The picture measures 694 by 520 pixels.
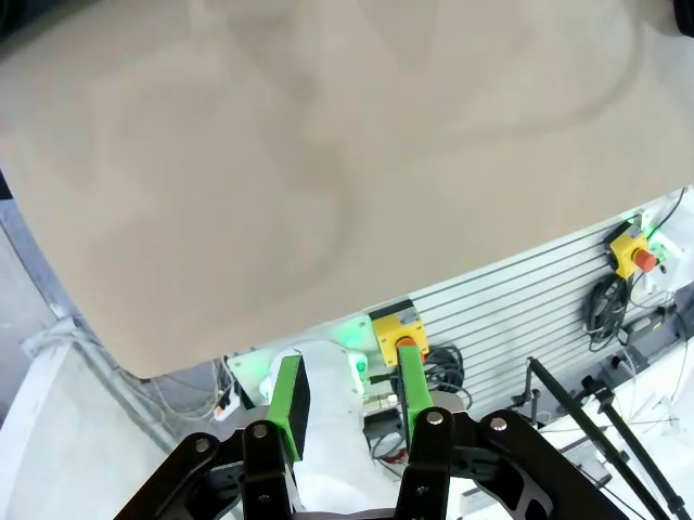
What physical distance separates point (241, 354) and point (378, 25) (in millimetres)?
522

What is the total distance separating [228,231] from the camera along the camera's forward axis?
1.213 feet

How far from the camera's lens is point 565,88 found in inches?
13.97

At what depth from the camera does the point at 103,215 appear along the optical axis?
333 millimetres

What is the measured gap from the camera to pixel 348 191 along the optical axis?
0.37m

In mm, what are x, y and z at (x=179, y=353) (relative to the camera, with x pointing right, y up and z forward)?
(-199, -103, 430)

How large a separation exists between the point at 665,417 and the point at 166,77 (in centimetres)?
147.9

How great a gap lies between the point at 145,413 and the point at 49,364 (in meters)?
0.57

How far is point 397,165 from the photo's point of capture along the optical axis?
1.211 ft

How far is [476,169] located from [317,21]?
21.6 centimetres

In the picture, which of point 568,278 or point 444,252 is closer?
point 444,252

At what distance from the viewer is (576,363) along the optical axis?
831mm

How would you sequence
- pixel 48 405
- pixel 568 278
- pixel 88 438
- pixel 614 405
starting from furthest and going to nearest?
pixel 88 438
pixel 48 405
pixel 614 405
pixel 568 278

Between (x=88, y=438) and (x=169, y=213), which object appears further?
(x=88, y=438)

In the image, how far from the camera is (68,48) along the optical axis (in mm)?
247

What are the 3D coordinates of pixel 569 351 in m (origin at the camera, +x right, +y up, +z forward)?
(0.515, -0.198, 0.801)

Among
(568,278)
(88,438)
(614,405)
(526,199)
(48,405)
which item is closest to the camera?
(526,199)

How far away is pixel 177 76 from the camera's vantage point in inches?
11.36

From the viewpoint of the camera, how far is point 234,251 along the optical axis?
1.253ft

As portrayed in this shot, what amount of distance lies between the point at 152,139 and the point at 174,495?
12.42 inches

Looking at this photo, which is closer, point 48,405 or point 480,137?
point 480,137

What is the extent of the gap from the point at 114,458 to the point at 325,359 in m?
1.45

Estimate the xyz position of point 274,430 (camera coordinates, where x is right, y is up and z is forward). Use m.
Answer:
(-0.020, -0.045, 0.101)
